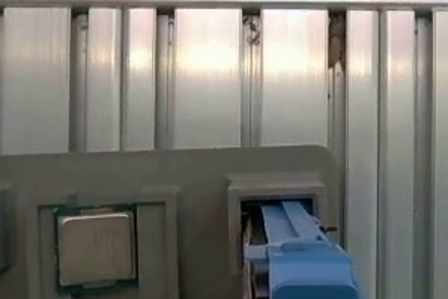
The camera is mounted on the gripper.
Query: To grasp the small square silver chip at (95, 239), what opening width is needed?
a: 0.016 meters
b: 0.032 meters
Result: b
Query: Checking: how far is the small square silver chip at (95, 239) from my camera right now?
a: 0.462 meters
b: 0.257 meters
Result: b
